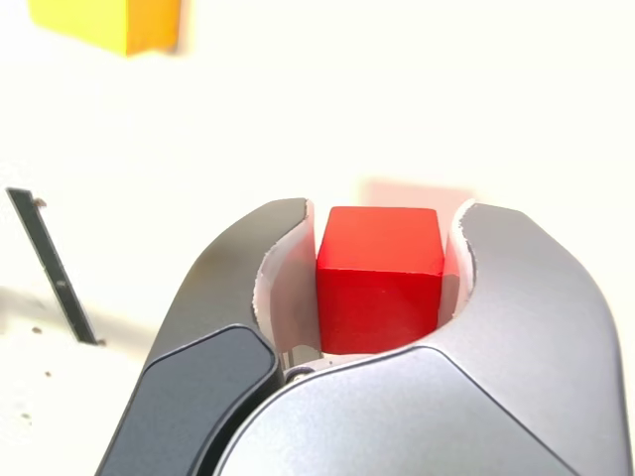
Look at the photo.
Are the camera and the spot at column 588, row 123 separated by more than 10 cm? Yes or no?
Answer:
Yes
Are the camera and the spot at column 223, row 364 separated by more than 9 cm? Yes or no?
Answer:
No
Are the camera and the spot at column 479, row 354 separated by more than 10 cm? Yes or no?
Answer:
No
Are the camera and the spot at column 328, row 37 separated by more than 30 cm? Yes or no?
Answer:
No
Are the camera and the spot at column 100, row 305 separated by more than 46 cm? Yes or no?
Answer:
No
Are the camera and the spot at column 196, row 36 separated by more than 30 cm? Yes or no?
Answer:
No
